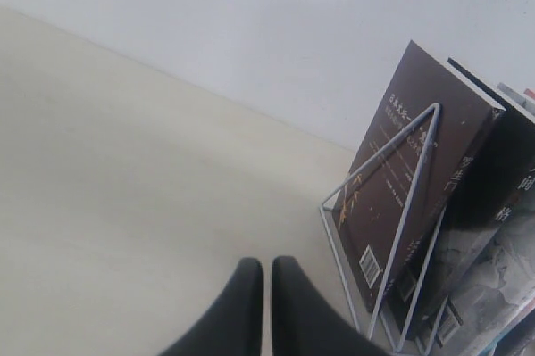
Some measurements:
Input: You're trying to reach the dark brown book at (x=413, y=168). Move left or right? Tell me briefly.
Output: Confirmed: right.
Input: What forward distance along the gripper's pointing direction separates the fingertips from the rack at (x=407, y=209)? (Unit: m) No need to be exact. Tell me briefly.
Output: 0.24 meters in the pointing direction.
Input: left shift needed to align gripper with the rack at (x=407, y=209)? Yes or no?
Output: No.
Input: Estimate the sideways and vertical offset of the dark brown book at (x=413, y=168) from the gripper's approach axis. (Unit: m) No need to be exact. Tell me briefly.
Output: The gripper should go 0.12 meters right and 0.04 meters down.
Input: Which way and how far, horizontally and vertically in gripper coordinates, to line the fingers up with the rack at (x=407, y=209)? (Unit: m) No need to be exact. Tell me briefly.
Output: Go 0.12 meters right and 0.07 meters down.
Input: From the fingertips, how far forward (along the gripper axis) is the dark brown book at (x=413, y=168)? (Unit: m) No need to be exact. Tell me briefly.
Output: 0.26 meters along the approach axis.
